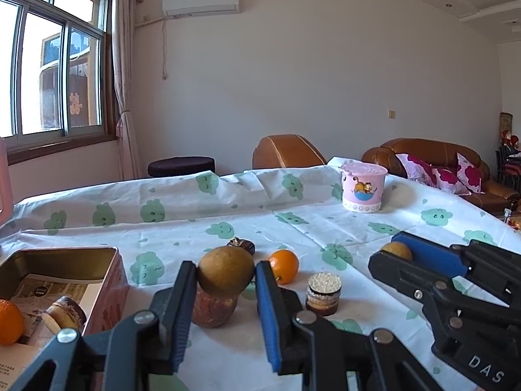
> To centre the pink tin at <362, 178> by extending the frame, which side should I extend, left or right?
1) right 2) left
1) right
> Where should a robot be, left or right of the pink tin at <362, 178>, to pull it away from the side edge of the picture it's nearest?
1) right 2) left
2) left
